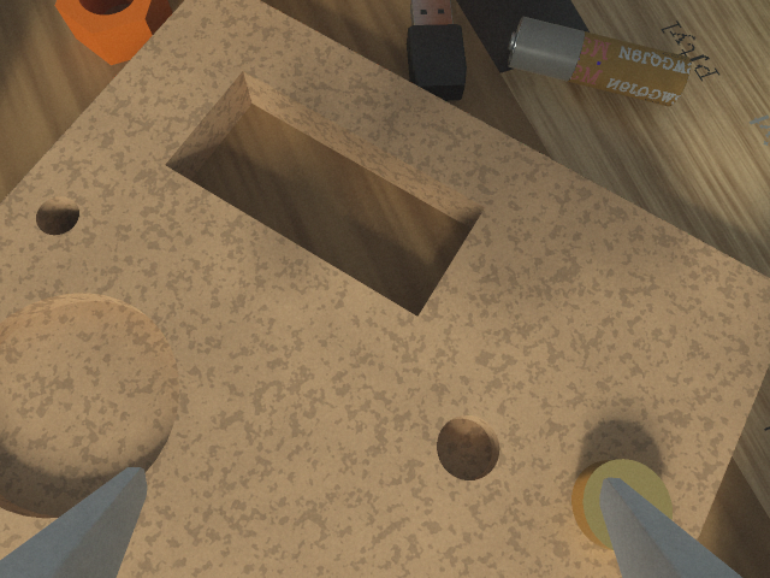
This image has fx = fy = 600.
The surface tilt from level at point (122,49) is 90°.
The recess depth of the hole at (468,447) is 0.3 inches.
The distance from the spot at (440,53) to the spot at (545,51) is 1.2 inches.
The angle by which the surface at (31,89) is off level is 0°.
